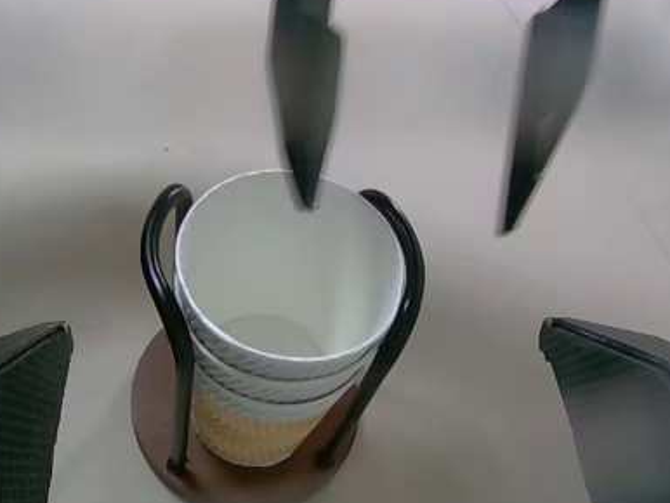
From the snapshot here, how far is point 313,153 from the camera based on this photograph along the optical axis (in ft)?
0.615

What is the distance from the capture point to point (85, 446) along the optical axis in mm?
275

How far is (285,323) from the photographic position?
26.9cm

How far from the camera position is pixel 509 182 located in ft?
0.561

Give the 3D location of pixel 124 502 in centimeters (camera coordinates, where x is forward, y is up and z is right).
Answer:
(26.6, -10.2, -8.5)

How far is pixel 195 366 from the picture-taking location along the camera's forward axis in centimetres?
21.5

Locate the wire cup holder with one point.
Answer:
[412,285]

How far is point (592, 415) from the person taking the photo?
0.305 ft

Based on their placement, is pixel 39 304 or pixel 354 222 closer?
pixel 354 222

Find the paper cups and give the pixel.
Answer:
(273,333)

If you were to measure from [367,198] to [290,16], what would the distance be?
6.8 centimetres

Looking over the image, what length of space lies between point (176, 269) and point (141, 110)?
231 mm

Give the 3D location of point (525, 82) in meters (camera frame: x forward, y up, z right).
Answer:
(0.169, 0.039, 0.044)

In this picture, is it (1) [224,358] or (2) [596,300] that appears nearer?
(1) [224,358]

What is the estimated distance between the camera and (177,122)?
1.296ft

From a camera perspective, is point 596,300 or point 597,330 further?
point 596,300

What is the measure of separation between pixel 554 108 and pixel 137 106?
291mm

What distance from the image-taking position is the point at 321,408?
0.745 feet

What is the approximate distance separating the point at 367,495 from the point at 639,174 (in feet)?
0.877
